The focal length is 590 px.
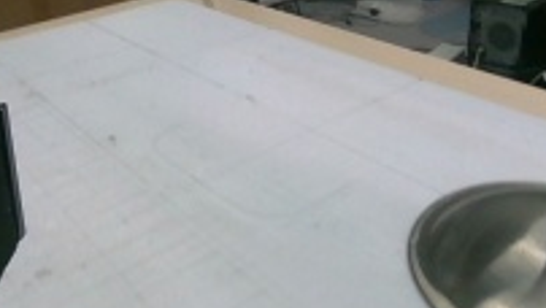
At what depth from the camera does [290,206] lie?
35.2 cm

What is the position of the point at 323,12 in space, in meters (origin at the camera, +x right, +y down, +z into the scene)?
(0.235, -0.679, 2.776)

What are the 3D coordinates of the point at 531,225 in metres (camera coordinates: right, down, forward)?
(0.133, 0.036, 0.318)

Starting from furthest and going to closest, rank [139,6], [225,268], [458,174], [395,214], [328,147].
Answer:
1. [139,6]
2. [328,147]
3. [458,174]
4. [395,214]
5. [225,268]

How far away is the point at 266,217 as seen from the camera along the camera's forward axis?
13.55 inches

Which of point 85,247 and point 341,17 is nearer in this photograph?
point 85,247

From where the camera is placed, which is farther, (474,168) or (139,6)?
(139,6)

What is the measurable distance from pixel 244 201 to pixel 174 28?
357 mm

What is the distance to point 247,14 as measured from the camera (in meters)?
0.760

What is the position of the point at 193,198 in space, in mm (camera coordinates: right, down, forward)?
(-49, 27, 363)

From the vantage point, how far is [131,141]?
0.430m

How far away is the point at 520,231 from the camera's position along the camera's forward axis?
315mm

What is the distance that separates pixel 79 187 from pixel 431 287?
8.80 inches

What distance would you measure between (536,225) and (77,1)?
196.1 cm

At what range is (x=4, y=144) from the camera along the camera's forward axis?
8.3 cm

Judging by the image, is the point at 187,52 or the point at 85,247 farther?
the point at 187,52

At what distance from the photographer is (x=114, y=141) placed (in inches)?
16.97

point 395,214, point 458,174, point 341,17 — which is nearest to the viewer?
point 395,214

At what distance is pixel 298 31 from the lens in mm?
631

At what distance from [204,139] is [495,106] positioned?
22.2 centimetres

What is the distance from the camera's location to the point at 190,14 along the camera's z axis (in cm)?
70.2

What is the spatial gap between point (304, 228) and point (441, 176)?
0.328 feet

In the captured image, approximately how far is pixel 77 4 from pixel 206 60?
1.630 m
